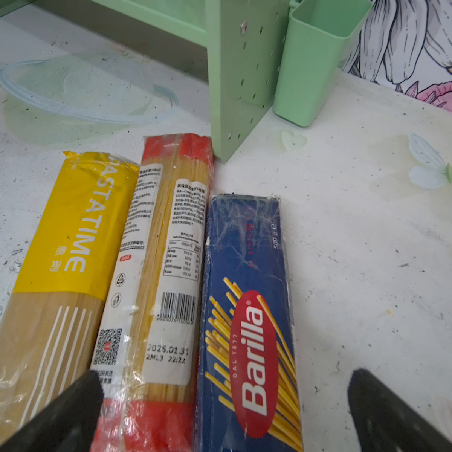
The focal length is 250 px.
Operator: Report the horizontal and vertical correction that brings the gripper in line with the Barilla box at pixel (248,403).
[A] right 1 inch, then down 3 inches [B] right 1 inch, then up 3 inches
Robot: [A] right 1 inch, then down 3 inches
